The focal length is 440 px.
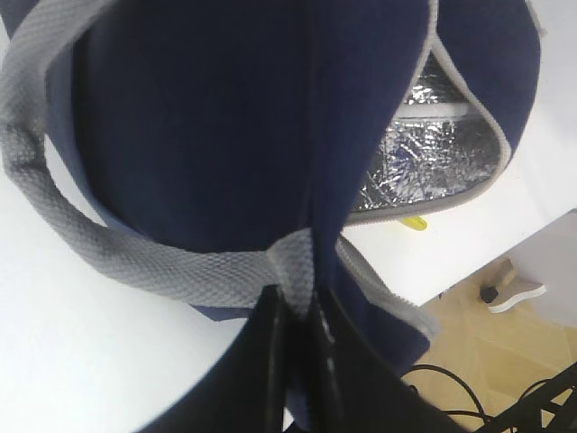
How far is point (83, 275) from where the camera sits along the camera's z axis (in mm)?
265

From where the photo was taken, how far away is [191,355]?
292mm

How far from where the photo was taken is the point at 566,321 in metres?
1.431

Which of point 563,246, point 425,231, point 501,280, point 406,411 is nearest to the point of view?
point 406,411

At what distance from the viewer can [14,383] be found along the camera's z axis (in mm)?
251

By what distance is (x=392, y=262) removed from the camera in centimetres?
35.6

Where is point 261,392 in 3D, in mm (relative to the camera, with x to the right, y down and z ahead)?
(-4, 30, 71)

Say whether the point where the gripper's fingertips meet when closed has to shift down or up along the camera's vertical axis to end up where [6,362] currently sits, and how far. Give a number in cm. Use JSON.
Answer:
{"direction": "down", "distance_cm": 5.8}

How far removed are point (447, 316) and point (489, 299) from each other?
17.9 cm

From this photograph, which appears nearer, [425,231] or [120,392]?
[120,392]

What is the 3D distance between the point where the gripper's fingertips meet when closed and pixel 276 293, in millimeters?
16

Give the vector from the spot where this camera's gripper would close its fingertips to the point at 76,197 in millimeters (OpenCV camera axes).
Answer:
(-127, -34, 142)

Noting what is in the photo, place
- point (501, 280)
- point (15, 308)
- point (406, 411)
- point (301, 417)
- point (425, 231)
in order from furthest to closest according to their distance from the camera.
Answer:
point (501, 280) → point (425, 231) → point (15, 308) → point (301, 417) → point (406, 411)

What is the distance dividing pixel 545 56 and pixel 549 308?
1.291 m

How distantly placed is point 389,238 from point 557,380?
0.390 m

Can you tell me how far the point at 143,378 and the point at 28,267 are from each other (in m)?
0.096

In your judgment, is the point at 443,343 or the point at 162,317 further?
the point at 443,343

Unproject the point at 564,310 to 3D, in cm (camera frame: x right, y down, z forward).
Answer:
(86.8, 34.4, 140.8)

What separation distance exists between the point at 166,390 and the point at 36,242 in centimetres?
12.1

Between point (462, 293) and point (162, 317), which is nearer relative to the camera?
point (162, 317)

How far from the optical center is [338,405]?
0.220ft

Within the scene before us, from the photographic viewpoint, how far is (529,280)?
1.454 meters

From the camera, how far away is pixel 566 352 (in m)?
1.632

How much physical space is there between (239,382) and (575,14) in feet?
1.720

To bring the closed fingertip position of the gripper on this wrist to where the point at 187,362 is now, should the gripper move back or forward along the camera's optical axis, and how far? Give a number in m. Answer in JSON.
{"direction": "forward", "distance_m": 0.170}

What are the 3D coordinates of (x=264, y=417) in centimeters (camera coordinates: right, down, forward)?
(-0.3, 3.1, 6.4)

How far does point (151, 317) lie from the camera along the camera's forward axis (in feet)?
0.923
